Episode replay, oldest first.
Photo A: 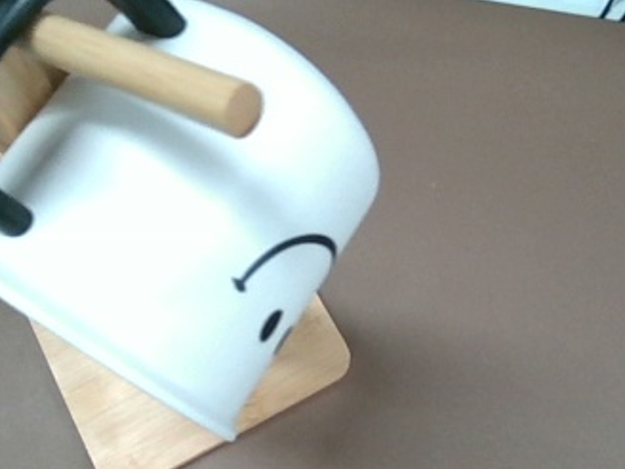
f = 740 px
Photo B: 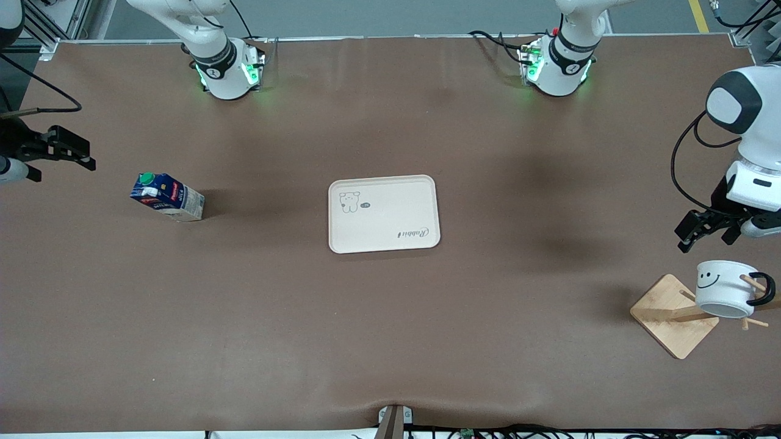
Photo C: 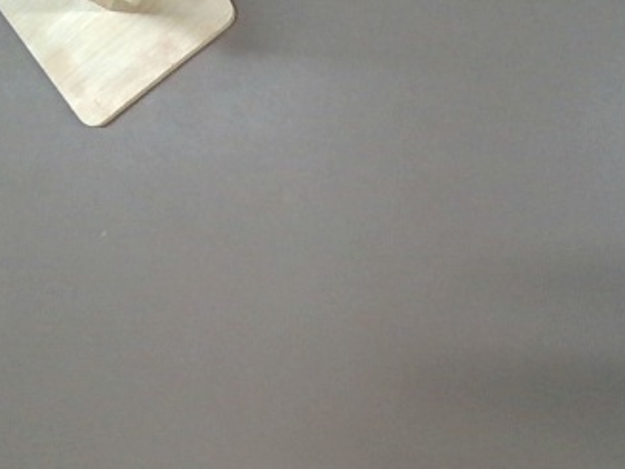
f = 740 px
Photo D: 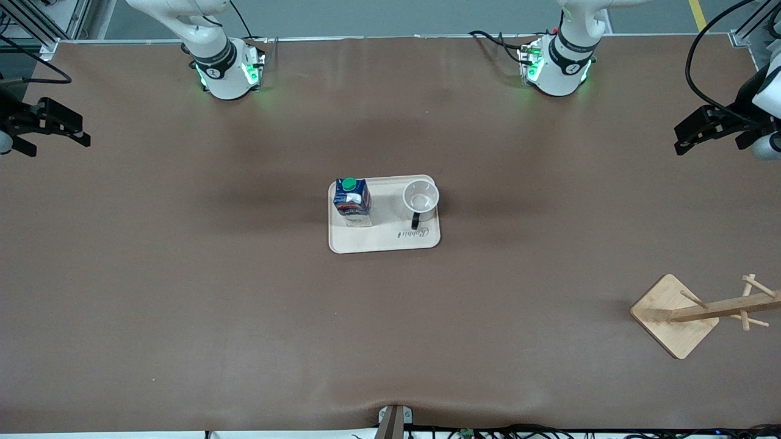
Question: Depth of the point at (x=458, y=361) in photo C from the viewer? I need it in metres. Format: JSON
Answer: {"value_m": 0.628}

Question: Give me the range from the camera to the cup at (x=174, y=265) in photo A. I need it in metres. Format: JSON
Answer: {"value_m": 0.162}

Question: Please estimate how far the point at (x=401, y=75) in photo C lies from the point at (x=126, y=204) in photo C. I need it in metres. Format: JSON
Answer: {"value_m": 0.257}

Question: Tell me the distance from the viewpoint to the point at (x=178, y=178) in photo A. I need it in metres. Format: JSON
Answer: {"value_m": 0.163}

